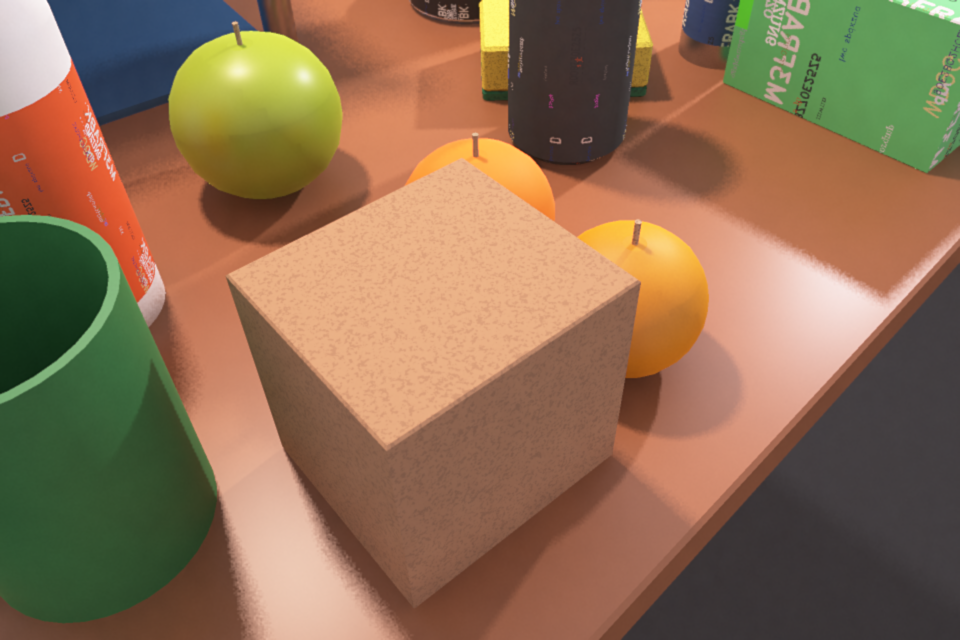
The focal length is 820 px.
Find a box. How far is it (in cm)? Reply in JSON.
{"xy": [440, 366], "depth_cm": 21.9}
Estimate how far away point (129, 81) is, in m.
0.491
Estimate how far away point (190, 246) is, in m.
0.393
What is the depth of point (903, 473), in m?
1.289
